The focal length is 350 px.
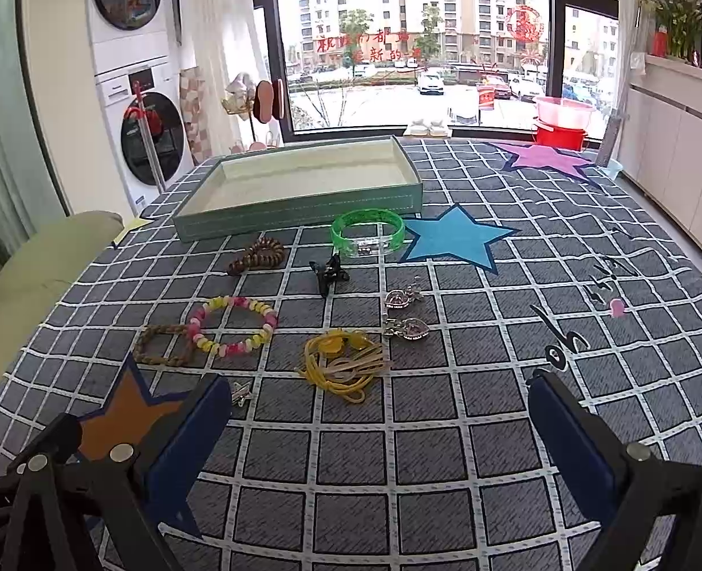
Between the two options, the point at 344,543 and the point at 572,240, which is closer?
the point at 344,543

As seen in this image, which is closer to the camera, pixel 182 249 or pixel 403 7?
pixel 182 249

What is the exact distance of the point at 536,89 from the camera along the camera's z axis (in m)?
1.752

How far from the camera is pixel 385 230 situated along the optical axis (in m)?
0.363

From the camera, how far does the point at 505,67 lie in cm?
171.9

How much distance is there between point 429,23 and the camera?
1.642 meters

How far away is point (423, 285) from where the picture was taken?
28.8 cm

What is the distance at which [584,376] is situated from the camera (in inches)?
7.66

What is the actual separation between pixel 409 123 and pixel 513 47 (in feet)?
2.793

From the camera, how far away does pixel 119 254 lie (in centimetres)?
39.9

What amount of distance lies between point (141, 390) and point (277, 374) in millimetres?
113

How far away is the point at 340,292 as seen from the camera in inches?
11.53

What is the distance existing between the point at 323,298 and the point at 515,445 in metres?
0.183

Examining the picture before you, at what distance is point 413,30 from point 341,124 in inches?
31.10

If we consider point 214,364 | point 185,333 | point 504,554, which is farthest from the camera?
point 185,333

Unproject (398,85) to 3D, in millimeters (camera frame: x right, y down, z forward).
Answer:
(277, -1252, 1938)

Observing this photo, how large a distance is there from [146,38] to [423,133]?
165.0 cm

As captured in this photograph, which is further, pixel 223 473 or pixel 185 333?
pixel 185 333

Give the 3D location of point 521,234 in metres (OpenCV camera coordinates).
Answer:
(0.179, -0.054, 0.337)

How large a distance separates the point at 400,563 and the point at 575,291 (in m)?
0.249

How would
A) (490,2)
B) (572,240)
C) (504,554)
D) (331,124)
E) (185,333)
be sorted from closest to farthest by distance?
(504,554)
(185,333)
(572,240)
(490,2)
(331,124)

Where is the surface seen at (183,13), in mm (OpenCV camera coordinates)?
(-1112, -1698, 1546)

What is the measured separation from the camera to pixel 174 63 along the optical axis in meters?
1.546
